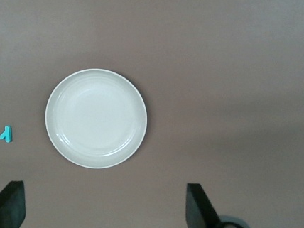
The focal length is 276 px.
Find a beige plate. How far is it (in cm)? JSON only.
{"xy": [96, 118], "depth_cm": 55.3}
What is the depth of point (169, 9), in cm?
52.7
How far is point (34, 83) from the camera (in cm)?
55.3
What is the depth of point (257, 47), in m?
0.530
